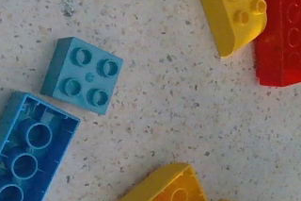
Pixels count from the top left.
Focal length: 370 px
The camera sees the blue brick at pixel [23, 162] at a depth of 7.1 inches.
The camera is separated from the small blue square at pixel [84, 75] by 7.3 inches.
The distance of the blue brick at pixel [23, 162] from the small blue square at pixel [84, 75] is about 2.1 inches.
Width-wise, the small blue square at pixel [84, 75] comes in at 1.4 inches.
